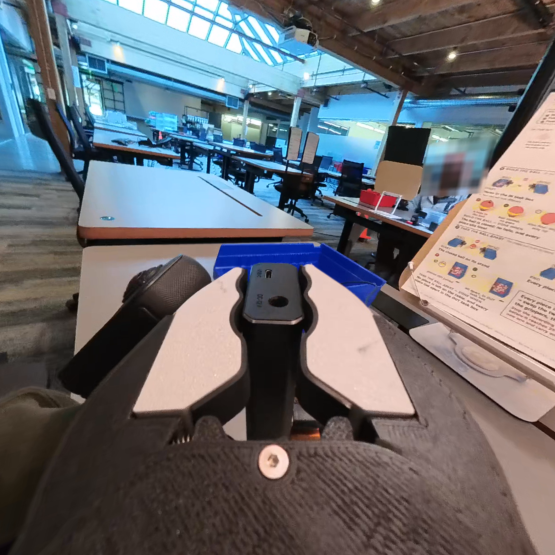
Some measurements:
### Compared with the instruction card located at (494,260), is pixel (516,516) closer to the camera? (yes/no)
yes

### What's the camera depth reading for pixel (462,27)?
around 4.700 meters

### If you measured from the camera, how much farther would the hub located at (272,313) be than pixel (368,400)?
around 0.033 meters

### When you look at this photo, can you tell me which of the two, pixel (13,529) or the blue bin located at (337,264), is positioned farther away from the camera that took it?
the blue bin located at (337,264)

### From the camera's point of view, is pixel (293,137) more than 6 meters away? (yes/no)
no

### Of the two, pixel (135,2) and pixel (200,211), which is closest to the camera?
pixel (200,211)

